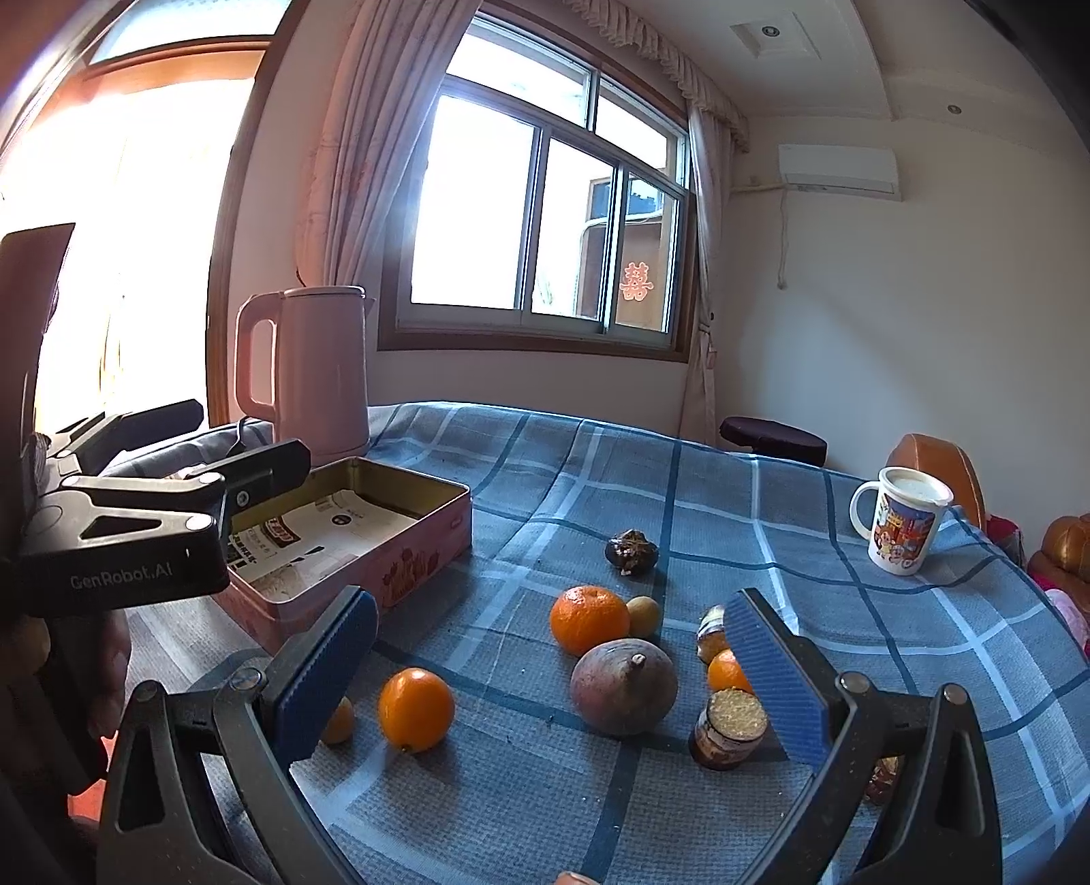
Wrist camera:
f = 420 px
(1) From the camera's view, can you rule out the printed mug at column 900, row 521 being to the left of the small yellow fruit at column 644, row 617?
Solution: yes
(2) If someone pokes the left side of the brownish round fruit at column 624, row 688 from the camera's perspective, does it slide farther or closer with respect to the printed mug at column 900, row 521?
Solution: closer
(3) Suppose a depth sensor's output is colored so far things are bright and near things are dark. Which of the brownish round fruit at column 624, row 688 or the printed mug at column 900, row 521 shows up darker?
Solution: the brownish round fruit
(4) With only the camera's flash as light, would the brownish round fruit at column 624, row 688 receive more flash light than the printed mug at column 900, row 521?
Solution: yes
